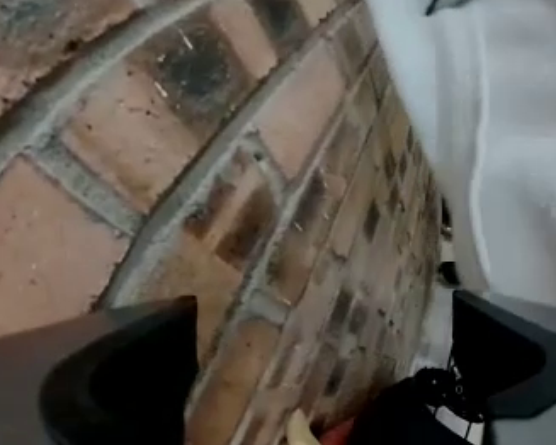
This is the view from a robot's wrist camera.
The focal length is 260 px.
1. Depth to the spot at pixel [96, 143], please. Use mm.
75
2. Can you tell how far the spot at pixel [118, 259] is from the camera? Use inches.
3.5
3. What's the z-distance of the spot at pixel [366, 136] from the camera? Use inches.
9.7
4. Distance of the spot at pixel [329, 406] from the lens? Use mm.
286
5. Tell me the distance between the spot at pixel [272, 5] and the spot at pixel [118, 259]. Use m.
0.147
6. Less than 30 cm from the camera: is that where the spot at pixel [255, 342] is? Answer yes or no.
yes
